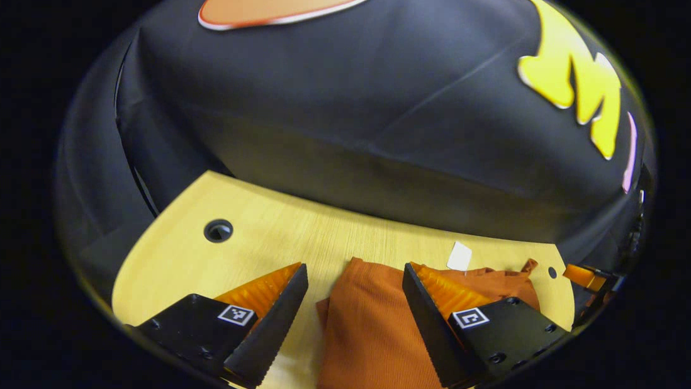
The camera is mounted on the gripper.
camera to the spot at 481,209 longer than camera to the spot at 308,308? -> yes
What's the z-distance of the spot at 433,158 from the camera? A rough figure will do. -> It's about 8 in away.
the spot at 361,199 further from lens than the spot at 296,57 -> yes
